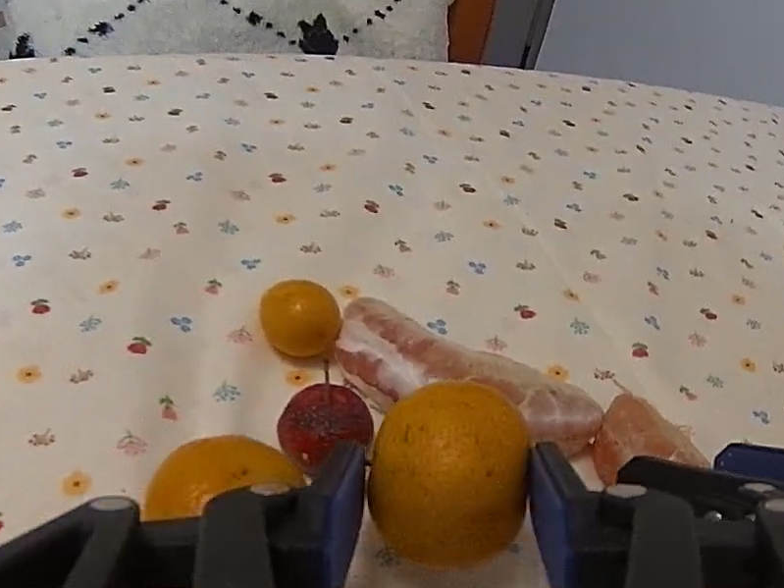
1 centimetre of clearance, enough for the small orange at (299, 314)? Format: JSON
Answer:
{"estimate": false}
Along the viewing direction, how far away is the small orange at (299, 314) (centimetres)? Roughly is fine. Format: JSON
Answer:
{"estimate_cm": 22}
